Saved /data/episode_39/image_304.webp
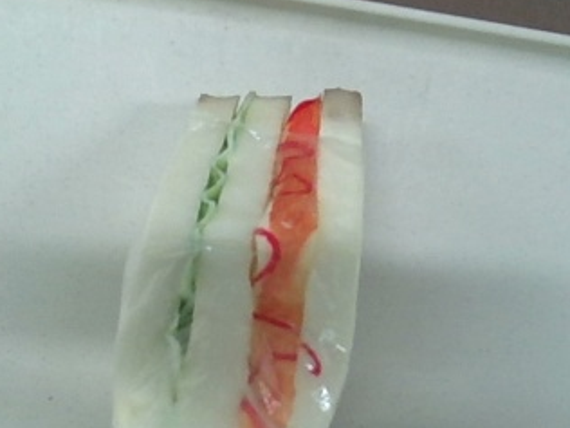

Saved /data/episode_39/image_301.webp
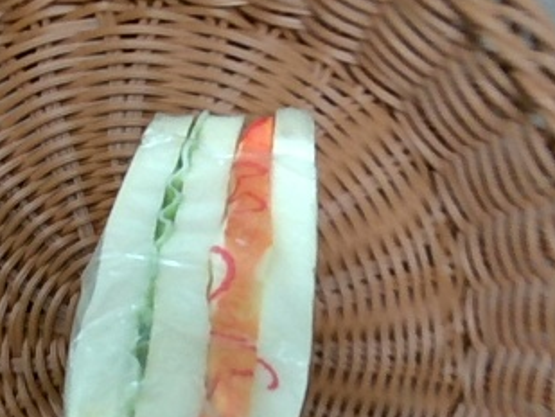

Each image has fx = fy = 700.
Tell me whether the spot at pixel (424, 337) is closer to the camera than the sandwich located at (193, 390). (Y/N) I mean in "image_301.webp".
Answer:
N
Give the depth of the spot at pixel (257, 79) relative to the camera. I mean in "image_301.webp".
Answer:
Approx. 0.228 meters
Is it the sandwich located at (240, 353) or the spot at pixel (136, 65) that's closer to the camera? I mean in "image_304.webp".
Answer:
The sandwich located at (240, 353)
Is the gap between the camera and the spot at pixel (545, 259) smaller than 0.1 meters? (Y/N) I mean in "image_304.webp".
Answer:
N
